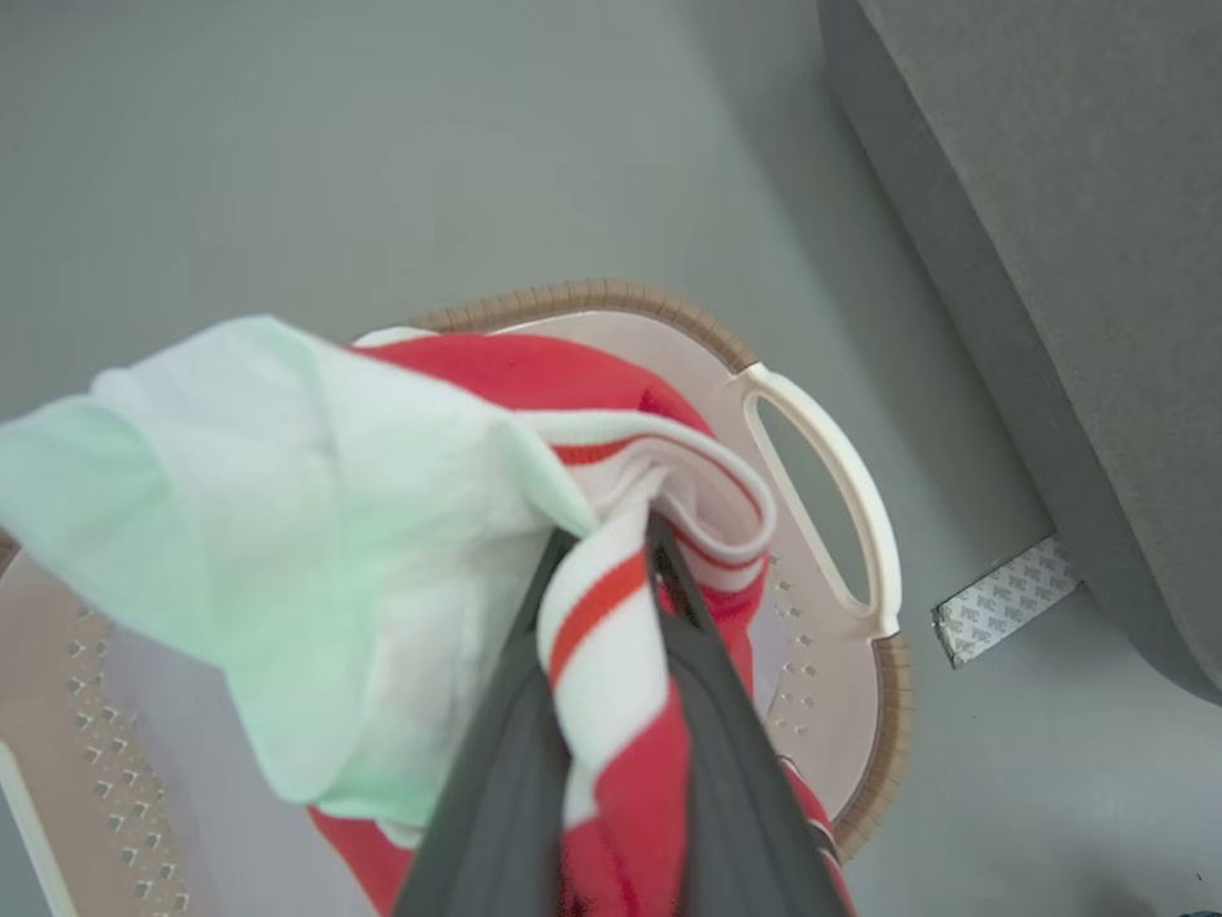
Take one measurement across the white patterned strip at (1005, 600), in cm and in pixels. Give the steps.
Real span ≈ 4.5 cm
Endpoints: (987, 573), (1022, 626)
Apparent span = √((1022 - 987)² + (626 - 573)²) = 64 px
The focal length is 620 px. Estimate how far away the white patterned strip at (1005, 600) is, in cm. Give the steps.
Distance = focal length × real span / apparent span = 620 × 4.5 / 64 = 43.6 cm
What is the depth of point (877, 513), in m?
0.22
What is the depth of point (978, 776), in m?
0.40
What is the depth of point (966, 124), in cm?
33.3
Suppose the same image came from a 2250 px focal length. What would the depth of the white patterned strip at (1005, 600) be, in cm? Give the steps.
Distance = focal length × real span / apparent span = 2250 × 4.5 / 64 = 158.2 cm
